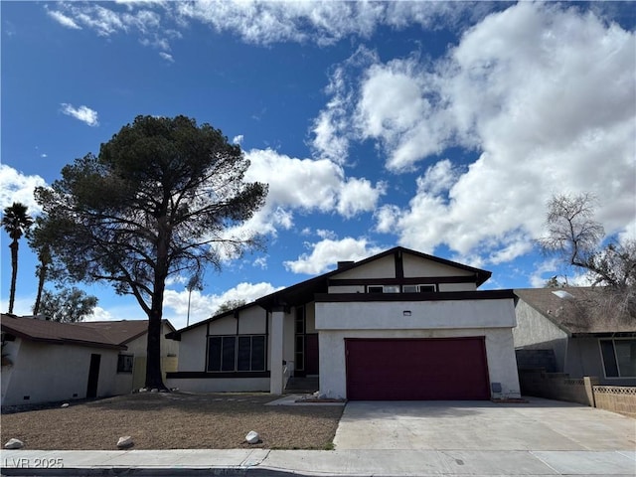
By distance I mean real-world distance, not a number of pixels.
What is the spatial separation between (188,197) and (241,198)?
7.77 ft

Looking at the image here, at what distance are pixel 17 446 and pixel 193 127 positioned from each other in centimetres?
1439

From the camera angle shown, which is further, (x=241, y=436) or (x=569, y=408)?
(x=569, y=408)

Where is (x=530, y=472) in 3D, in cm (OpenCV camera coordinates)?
(319, 352, 697)

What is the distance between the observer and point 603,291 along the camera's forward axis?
1789cm

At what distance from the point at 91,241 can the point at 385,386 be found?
1285 centimetres

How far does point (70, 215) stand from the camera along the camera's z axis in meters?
18.9

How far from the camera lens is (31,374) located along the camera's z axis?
18.6m

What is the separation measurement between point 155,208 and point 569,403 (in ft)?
56.4

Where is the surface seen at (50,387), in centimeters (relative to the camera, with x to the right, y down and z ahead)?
(-1134, 629, 1961)

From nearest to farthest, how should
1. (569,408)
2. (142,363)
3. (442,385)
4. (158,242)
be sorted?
(569,408) → (442,385) → (158,242) → (142,363)

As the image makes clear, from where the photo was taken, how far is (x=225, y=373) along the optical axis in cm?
2202

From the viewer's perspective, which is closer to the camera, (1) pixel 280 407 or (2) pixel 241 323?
(1) pixel 280 407

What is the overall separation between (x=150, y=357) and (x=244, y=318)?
479 centimetres

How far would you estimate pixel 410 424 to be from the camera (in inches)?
420

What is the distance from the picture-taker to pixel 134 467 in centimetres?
727

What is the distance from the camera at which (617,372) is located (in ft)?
59.8

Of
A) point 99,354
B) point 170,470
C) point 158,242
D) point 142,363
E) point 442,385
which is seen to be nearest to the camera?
point 170,470

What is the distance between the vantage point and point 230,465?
283 inches

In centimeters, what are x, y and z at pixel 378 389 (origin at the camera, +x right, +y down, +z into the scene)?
(203, 509, 1566)

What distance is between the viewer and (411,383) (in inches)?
615

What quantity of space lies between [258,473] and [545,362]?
17.6 meters

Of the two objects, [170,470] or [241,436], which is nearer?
[170,470]
